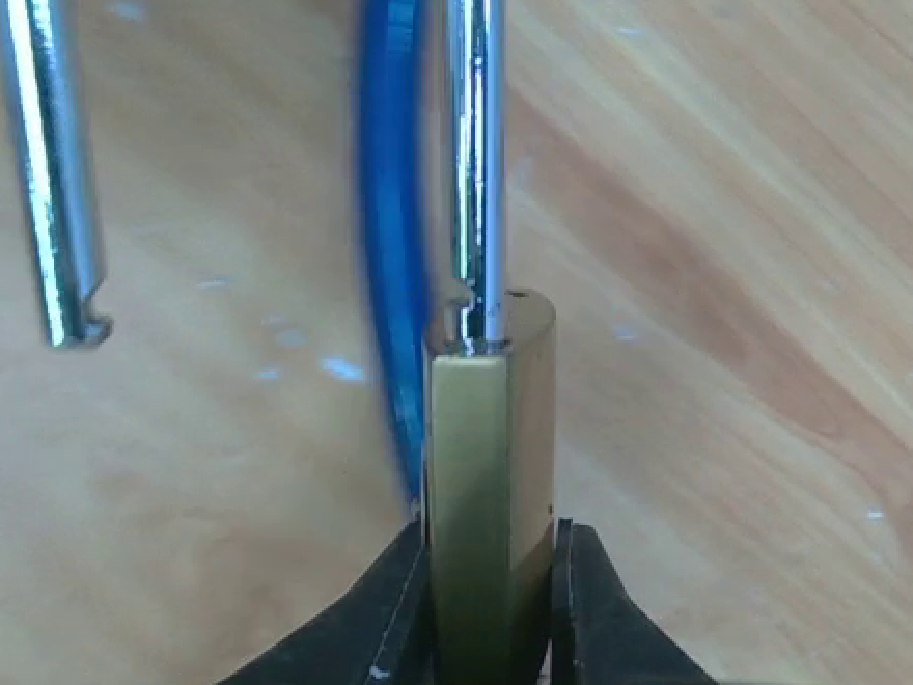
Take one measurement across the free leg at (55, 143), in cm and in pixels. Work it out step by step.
Actual size ≈ 1.1 cm
Endpoints: (17, 149), (85, 140)
Size in pixels = sqrt((85 - 17)^2 + (149 - 140)^2) = 69 px
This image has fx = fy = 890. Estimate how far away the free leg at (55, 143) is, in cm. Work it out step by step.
Distance from the camera = focal length * actual size / size in pixels = 890 * 1.1 / 69 = 14.2 cm
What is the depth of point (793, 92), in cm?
17.6
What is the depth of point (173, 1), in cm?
15.1
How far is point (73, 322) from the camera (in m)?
0.151
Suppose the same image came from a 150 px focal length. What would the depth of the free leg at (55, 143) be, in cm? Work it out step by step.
Distance from the camera = focal length * actual size / size in pixels = 150 * 1.1 / 69 = 2.4 cm
